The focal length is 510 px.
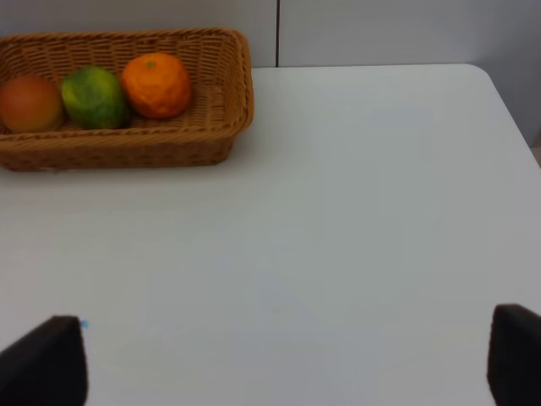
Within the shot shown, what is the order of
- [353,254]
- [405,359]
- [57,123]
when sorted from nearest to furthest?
[405,359], [353,254], [57,123]

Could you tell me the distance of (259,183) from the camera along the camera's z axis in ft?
1.70

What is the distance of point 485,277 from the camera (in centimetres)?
44.7

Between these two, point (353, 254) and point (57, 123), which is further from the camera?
point (57, 123)

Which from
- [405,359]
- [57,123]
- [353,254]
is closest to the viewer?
[405,359]

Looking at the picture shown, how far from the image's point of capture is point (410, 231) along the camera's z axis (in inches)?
18.89

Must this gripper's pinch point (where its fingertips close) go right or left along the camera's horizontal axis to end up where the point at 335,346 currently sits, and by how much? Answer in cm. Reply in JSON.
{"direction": "right", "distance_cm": 4.6}

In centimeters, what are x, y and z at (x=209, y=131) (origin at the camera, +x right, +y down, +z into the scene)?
(-5.9, -6.8, 47.7)

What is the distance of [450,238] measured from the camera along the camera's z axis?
0.47 meters

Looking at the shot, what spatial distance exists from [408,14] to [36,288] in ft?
1.61

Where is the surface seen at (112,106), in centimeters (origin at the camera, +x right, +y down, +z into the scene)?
(-15.9, -9.8, 51.6)

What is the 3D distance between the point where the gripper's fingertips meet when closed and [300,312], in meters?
0.31

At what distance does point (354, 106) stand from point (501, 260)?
0.24m

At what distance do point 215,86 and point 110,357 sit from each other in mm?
344

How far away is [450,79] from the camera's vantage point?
641 mm

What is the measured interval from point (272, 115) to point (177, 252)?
212mm

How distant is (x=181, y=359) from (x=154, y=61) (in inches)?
12.27

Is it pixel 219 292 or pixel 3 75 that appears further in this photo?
pixel 3 75

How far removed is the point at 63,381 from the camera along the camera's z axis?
0.372 feet

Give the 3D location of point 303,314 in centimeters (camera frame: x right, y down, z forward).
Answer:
(2.5, 8.9, 42.0)

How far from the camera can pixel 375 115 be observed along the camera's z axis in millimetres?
592

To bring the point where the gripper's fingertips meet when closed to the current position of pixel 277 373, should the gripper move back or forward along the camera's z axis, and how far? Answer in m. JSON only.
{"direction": "forward", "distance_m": 0.267}

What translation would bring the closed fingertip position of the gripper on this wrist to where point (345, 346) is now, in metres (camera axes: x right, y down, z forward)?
(0.054, 0.080, 0.282)

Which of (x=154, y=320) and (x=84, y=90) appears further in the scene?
(x=84, y=90)

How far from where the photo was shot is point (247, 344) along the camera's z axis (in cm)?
40.2

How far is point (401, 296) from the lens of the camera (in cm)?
43.2

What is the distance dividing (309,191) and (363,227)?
6.6cm
